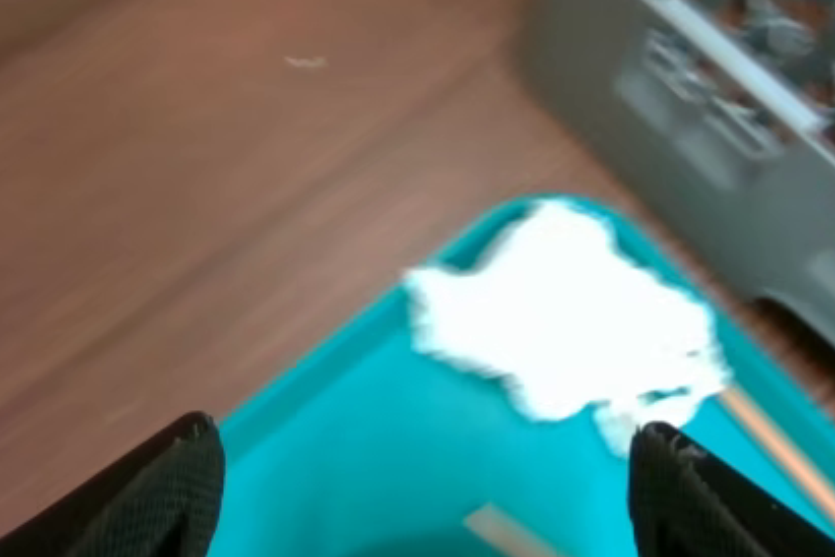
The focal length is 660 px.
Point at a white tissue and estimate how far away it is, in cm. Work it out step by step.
Position in the image: (559, 318)
Edge pixels: (518, 408), (615, 251)
Span in the image = √((615 - 518)² + (408 - 251)²) = 185 px
Physical span ≈ 7.1 cm
Depth = focal length · physical span / span in the image = 660 · 7.1 / 185 = 25.3 cm
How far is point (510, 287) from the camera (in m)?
0.250
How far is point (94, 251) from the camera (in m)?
0.303
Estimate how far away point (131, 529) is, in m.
0.068
